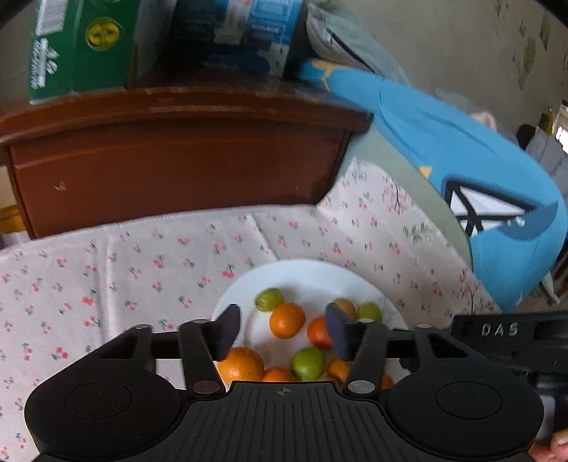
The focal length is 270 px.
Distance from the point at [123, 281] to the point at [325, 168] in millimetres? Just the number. 309
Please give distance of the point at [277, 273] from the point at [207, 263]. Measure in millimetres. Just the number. 78
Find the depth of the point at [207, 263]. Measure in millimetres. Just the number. 283
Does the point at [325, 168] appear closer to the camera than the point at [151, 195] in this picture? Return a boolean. false
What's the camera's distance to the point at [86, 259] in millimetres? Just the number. 234
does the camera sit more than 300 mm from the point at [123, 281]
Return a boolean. false
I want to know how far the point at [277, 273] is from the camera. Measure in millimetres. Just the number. 282
